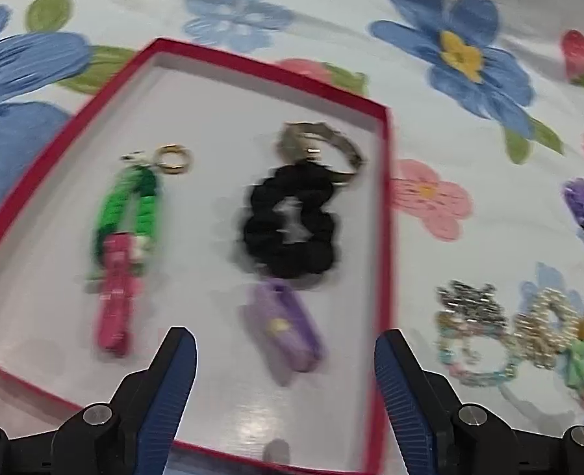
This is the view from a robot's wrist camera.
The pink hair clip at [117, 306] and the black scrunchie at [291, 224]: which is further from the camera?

black scrunchie

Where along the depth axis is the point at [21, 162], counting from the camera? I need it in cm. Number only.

20.6

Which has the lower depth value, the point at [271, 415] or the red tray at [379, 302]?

point at [271, 415]

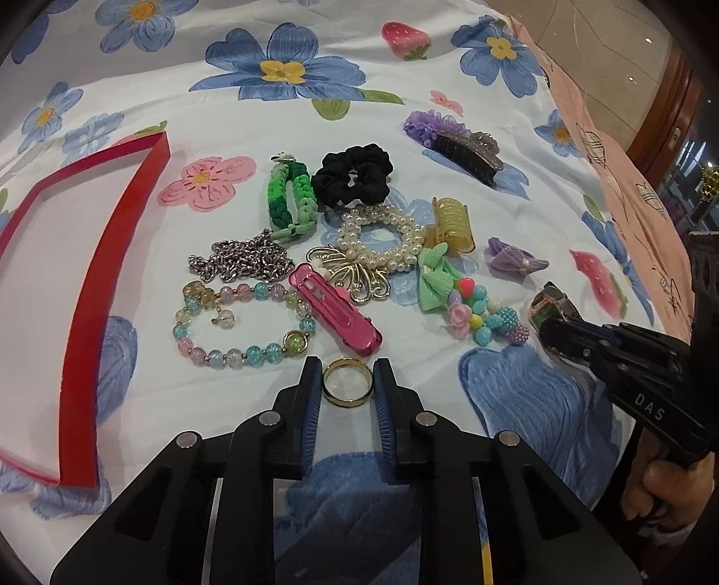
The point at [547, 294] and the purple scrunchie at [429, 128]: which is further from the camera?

purple scrunchie at [429, 128]

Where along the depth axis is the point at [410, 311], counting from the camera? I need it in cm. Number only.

15.2

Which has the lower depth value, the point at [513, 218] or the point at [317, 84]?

point at [513, 218]

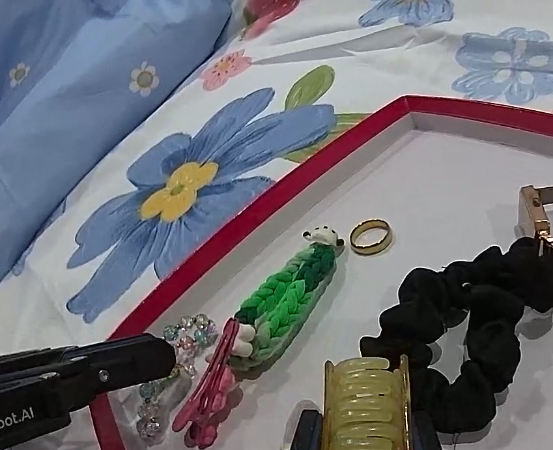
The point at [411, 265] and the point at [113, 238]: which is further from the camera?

point at [113, 238]

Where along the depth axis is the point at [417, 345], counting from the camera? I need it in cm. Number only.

13.0

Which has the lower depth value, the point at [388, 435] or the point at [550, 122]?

point at [388, 435]

